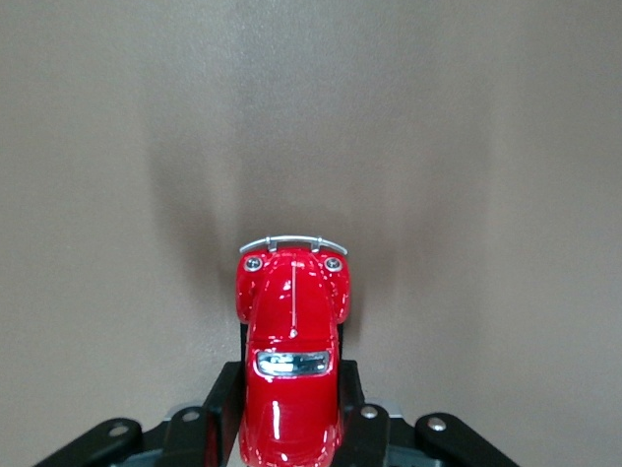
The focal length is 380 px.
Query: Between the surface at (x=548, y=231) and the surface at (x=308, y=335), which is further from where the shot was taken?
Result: The surface at (x=548, y=231)
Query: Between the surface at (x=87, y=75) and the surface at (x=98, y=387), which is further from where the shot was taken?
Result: The surface at (x=98, y=387)
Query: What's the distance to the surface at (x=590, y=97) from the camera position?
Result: 15.6 centimeters
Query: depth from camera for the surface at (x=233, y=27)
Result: 14.5 centimeters
